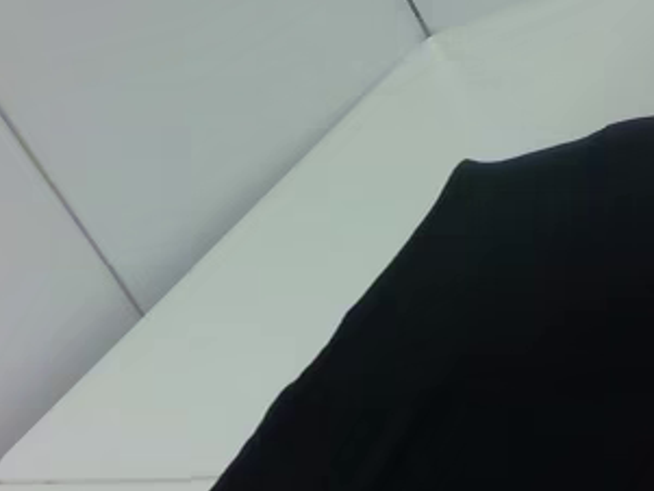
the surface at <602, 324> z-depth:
58.0 cm
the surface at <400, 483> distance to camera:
55.4 cm
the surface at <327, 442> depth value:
62.4 cm
